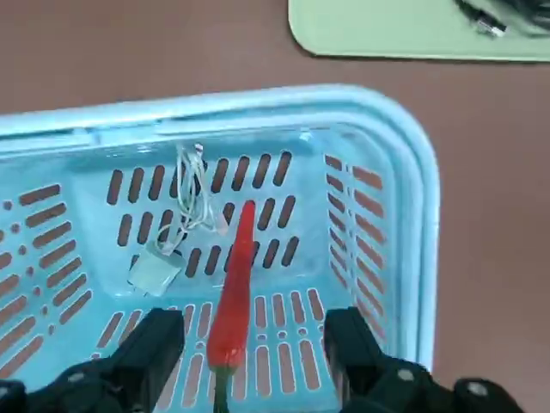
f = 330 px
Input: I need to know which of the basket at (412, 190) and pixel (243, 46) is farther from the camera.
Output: pixel (243, 46)
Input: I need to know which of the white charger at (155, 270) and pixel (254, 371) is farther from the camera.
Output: white charger at (155, 270)
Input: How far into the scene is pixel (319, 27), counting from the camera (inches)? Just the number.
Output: 12.3
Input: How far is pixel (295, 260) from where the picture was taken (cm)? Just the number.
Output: 37.9
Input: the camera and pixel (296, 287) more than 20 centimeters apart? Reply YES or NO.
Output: YES.
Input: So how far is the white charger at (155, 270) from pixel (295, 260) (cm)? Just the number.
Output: 15.1
